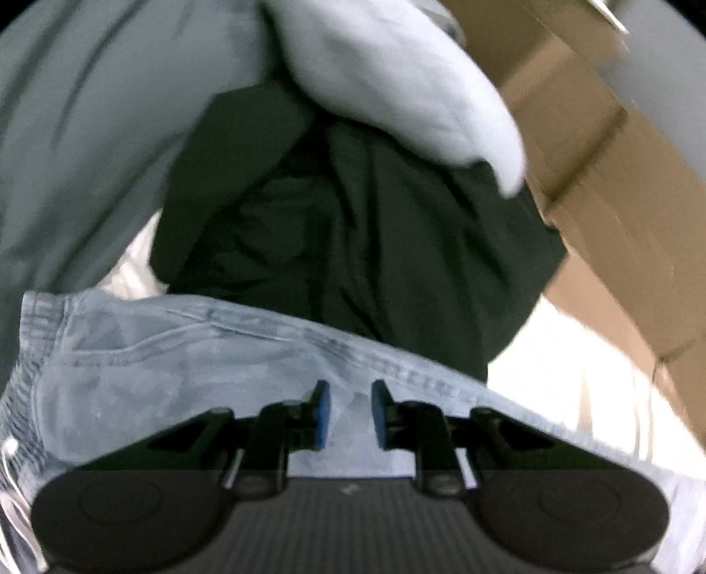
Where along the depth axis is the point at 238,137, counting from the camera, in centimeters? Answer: 20.1
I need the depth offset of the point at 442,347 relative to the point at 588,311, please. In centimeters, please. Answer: -5.6
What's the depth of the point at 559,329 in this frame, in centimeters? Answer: 23.2
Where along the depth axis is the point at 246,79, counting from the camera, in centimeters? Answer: 20.6
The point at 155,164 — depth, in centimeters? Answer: 20.0
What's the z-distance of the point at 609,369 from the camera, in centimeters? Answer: 22.9
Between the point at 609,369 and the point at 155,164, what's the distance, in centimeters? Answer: 42.4
